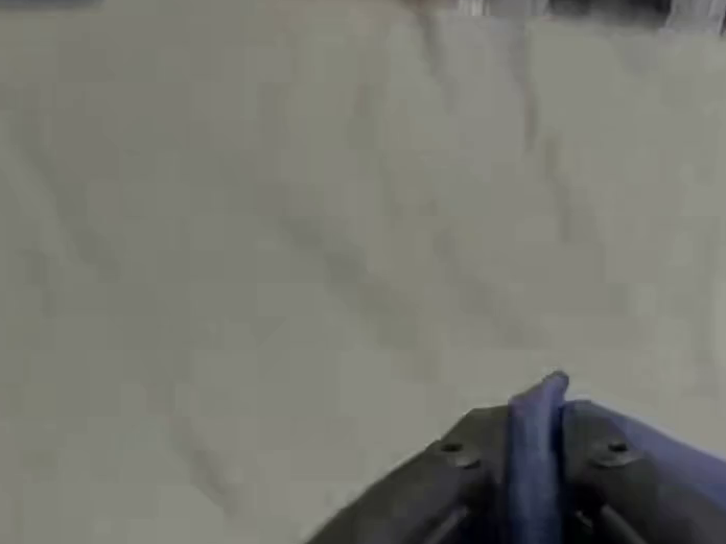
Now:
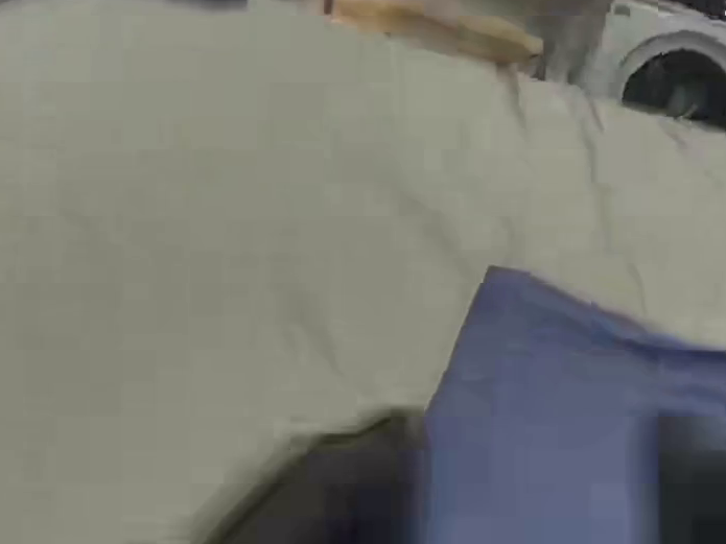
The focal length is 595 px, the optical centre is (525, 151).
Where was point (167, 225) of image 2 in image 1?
[27, 356]
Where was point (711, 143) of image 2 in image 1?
[659, 50]
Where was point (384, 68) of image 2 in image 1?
[268, 32]
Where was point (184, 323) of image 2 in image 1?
[72, 502]
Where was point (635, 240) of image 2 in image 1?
[593, 214]
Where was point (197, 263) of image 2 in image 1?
[69, 407]
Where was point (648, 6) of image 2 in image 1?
out of view
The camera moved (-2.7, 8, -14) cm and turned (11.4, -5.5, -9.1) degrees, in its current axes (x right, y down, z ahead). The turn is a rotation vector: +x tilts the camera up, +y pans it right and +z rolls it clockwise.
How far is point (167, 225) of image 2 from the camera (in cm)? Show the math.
Match in image 1: (27, 356)
Lens distortion: too large to triangulate
Depth by eye ~ 43.0 cm
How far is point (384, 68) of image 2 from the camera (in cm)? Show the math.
Match in image 1: (268, 32)
Lens distortion: too large to triangulate
Depth by eye ~ 94.4 cm
